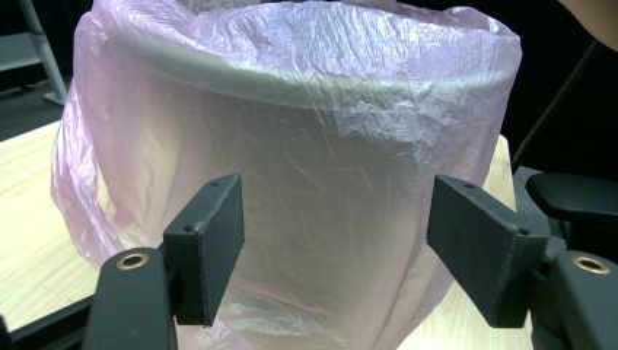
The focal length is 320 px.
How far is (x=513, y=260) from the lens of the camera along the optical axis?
0.215ft

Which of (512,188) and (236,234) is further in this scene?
(512,188)

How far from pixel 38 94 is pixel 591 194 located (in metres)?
2.502

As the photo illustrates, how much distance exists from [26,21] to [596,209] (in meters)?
2.227

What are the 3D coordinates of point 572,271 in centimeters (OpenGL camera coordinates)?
(4.9, -1.8, -5.8)

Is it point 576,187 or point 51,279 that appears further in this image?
point 576,187

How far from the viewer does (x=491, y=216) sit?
73mm

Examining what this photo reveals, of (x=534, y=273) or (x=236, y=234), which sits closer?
(x=534, y=273)

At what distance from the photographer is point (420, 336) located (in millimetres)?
244

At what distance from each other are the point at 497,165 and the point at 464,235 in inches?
17.29

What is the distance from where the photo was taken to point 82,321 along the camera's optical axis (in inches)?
2.39

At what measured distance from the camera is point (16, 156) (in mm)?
370

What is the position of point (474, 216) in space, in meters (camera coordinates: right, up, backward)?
(0.042, -0.010, -0.079)

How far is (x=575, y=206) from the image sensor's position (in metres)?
0.409

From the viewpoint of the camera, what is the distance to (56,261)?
265 millimetres

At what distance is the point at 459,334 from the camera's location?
9.72 inches

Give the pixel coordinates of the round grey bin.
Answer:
(306, 181)

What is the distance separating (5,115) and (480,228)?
7.507ft
